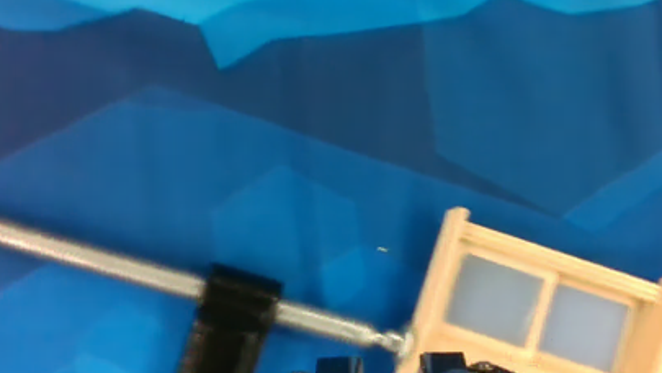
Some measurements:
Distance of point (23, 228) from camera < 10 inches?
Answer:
No.
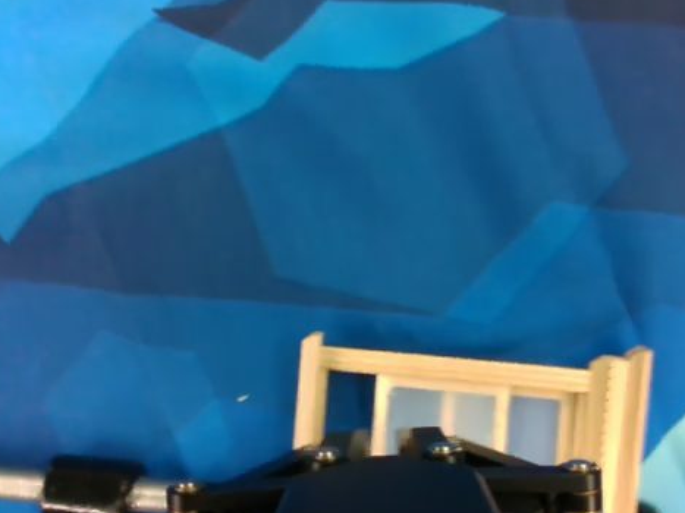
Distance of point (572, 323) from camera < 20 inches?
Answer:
Yes.
